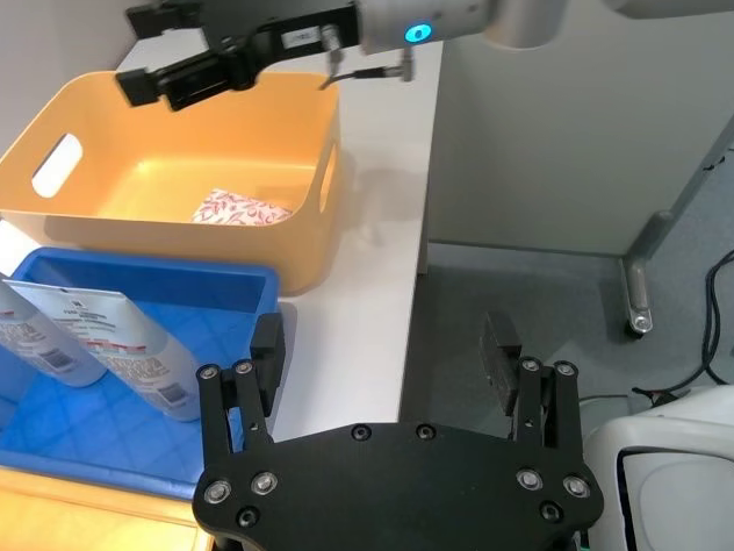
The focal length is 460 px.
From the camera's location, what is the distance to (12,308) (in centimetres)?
30.9

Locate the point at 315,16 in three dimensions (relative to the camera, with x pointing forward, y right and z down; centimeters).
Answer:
(26.8, -3.0, -15.3)

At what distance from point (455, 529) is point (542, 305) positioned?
133.8 centimetres

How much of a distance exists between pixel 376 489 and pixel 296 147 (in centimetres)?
42.3

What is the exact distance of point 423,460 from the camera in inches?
4.60

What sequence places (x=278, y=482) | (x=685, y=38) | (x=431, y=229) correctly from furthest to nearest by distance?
1. (x=431, y=229)
2. (x=685, y=38)
3. (x=278, y=482)

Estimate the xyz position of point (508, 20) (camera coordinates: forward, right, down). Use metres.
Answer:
(0.295, 0.092, -0.166)

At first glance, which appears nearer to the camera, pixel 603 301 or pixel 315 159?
pixel 315 159

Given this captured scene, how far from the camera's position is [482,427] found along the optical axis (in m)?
1.15

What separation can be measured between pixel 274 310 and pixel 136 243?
0.14 m

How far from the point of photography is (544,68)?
2.813ft

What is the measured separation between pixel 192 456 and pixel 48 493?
97mm

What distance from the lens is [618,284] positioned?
1.37m

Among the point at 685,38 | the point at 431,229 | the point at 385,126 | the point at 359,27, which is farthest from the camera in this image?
the point at 431,229

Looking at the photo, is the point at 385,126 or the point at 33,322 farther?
the point at 385,126

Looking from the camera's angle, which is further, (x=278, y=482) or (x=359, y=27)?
(x=359, y=27)

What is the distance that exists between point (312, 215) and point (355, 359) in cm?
13.7

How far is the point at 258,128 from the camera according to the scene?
0.47 meters

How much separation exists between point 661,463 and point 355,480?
2.531ft

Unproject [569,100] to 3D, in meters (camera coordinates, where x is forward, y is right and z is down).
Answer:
(0.905, 0.404, -0.348)

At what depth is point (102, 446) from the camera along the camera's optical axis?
378mm

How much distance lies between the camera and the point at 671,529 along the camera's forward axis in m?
0.63

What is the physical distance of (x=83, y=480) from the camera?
30.8cm
